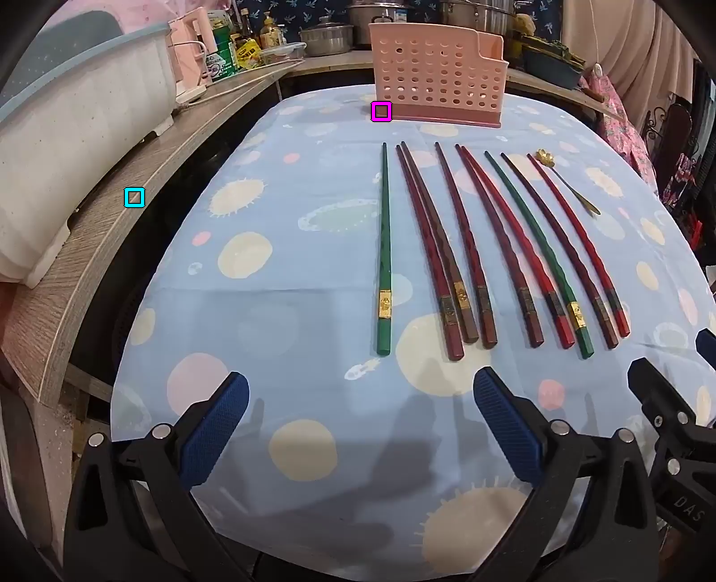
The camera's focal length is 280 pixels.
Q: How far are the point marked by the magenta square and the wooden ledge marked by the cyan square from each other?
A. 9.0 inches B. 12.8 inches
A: B.
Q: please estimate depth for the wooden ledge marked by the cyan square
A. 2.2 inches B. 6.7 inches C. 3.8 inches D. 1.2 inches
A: B.
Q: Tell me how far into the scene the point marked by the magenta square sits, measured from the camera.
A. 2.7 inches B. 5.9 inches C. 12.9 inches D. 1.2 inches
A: C.
